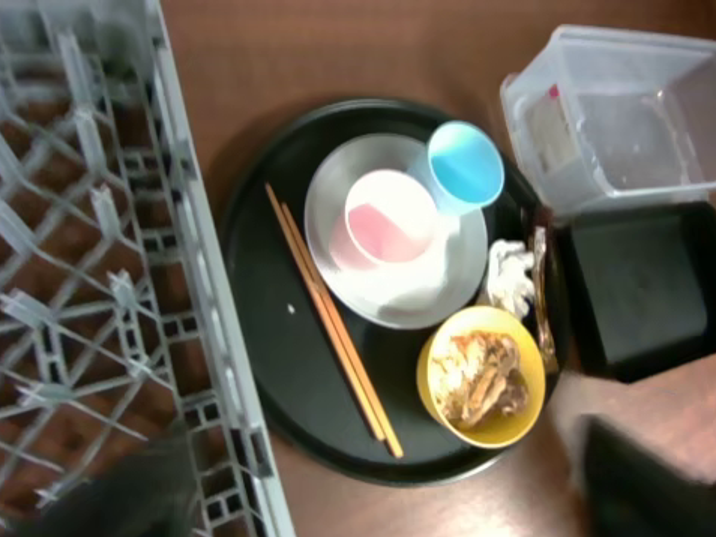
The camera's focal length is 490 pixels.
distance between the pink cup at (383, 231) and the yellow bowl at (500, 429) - 20.5 cm
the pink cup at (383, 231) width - 7.5 cm
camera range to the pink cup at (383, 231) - 40.1 cm
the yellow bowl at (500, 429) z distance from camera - 43.3 cm
